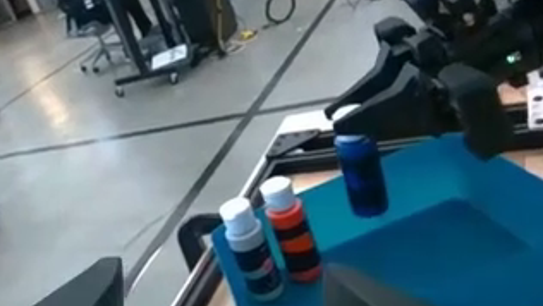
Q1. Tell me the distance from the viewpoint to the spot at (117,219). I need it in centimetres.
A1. 262 cm

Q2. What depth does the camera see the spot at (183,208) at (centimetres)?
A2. 252 cm

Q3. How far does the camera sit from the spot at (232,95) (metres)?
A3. 3.63 m

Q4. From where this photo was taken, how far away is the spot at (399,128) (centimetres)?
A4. 47 cm

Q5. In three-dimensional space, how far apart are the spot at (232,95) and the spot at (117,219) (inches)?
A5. 52 in

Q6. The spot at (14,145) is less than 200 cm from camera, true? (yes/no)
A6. No

